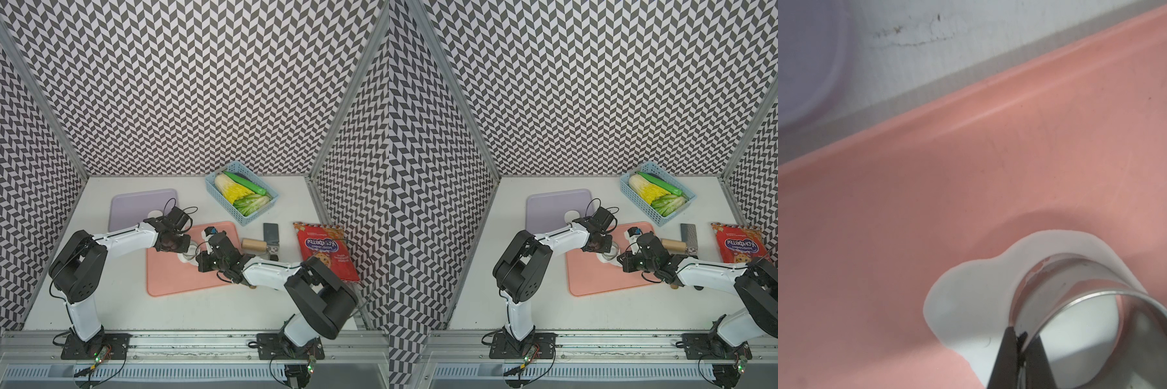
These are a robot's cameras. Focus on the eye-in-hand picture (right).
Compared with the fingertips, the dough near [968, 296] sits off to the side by 0.02 metres to the left.
